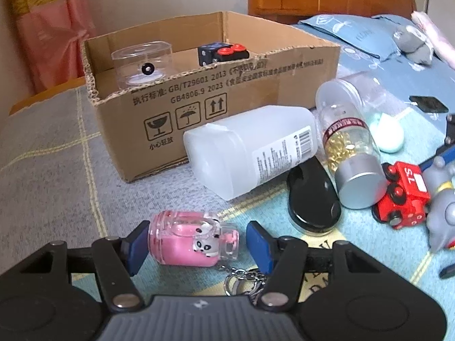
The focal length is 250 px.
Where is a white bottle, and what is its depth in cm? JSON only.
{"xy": [254, 149], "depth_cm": 15.3}
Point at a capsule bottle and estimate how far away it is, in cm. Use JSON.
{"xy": [351, 156], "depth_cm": 16.1}
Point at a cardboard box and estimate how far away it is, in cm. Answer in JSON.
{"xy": [213, 98], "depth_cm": 19.0}
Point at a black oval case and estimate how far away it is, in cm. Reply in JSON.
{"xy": [312, 200], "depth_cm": 16.6}
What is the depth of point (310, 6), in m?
0.965
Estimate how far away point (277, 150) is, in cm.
16.0
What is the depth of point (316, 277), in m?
0.136
